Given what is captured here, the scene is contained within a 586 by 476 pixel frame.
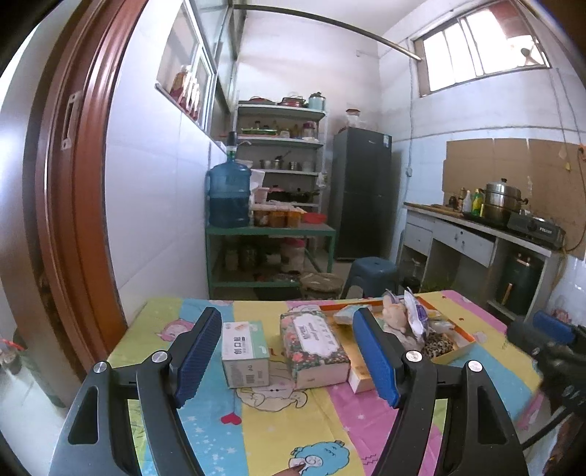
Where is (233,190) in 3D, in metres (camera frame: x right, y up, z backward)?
(-0.340, 0.364, -1.316)

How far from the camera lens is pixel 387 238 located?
8.326 feet

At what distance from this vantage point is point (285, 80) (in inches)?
87.93

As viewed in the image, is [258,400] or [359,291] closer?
[258,400]

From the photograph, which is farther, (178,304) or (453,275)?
(453,275)

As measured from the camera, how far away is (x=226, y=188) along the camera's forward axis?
1300mm

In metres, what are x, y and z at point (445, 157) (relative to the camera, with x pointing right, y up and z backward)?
(1.433, 0.853, -1.585)

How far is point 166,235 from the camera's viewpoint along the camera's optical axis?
0.668 m

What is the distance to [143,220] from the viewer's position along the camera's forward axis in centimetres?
49.8

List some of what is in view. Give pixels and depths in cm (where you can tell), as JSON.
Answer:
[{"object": "blue stool", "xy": [372, 273], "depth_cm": 122.0}, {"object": "dark fridge", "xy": [361, 192], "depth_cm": 228.9}, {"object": "pot", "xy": [500, 199]}, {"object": "plush toy", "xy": [396, 313], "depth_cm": 35.8}, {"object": "water jug", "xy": [229, 195]}, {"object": "floral tissue box", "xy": [313, 346], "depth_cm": 31.3}]

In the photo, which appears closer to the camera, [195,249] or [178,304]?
[178,304]

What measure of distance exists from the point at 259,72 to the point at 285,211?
2.159 m

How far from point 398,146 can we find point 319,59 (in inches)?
62.63

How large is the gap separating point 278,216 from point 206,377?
1158 millimetres

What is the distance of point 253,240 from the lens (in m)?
2.180

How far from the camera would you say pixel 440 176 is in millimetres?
1681

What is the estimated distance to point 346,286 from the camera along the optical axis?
1.430 meters

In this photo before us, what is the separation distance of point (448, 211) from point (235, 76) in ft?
8.903
